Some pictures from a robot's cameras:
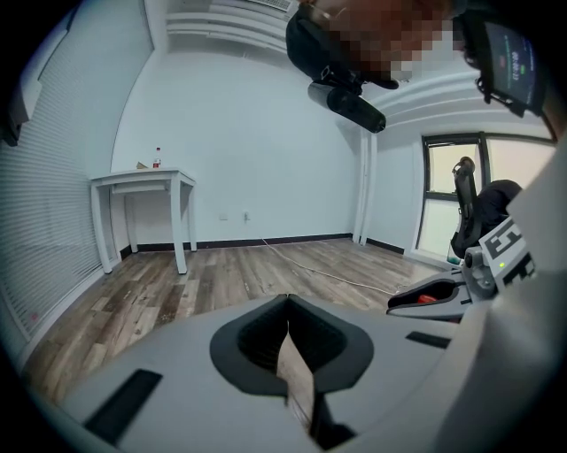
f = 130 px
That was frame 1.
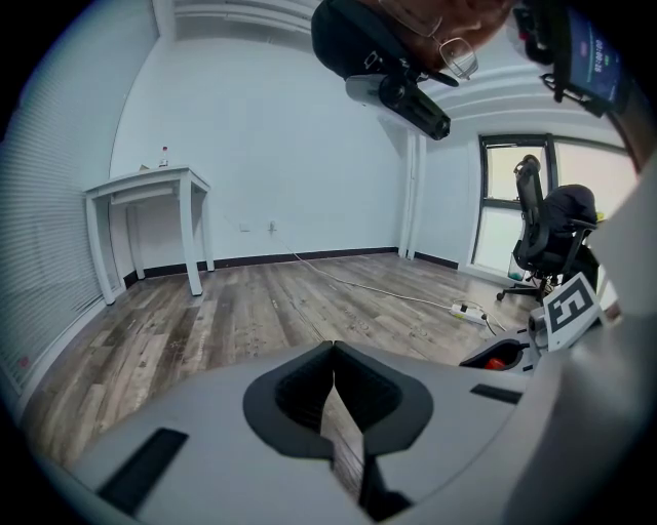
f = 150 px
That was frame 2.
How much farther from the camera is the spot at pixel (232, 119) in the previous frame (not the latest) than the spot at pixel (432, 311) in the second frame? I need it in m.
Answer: 0.44 m.
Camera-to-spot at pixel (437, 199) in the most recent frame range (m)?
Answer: 1.74 m.
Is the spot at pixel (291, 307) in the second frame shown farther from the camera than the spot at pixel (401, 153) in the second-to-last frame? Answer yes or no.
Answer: No.
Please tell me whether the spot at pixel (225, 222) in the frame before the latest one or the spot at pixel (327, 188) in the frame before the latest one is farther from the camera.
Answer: The spot at pixel (327, 188) in the frame before the latest one.
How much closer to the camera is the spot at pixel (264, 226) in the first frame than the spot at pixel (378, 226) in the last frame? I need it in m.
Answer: 0.48 m.
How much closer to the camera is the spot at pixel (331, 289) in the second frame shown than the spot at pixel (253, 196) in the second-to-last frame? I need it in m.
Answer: 0.53 m.
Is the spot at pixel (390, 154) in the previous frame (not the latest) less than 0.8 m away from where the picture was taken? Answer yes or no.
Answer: No.
